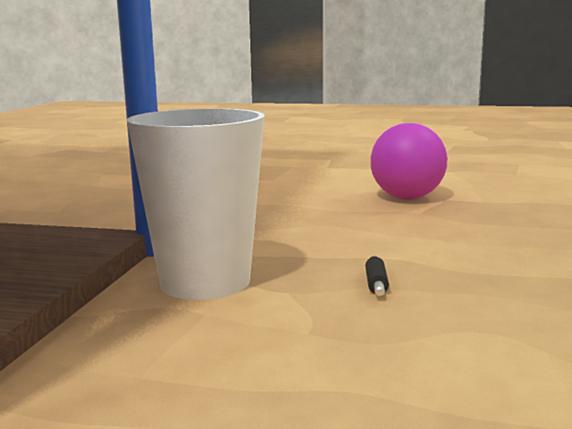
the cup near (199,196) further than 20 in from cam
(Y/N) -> N
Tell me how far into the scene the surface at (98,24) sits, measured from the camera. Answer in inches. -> 108 in
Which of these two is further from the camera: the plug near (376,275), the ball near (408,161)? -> the ball
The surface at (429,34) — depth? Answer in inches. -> 131 in
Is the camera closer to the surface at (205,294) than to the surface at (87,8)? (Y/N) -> Y
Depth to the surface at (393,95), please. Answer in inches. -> 131 in
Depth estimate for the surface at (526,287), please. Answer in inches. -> 15 in
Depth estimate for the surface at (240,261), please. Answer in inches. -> 15 in
